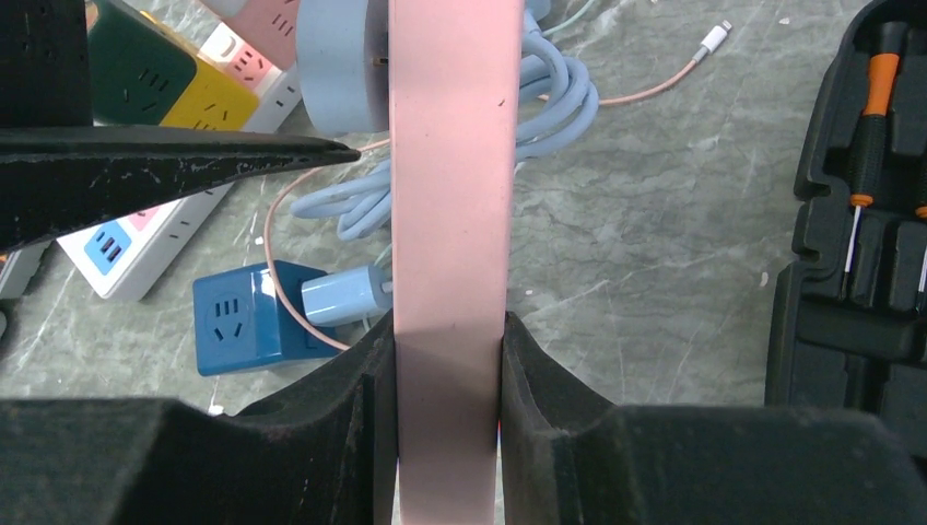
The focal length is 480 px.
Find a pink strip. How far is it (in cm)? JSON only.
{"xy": [455, 38], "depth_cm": 9.4}
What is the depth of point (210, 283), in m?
0.281
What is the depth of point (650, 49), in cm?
29.4
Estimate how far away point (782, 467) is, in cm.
3.0
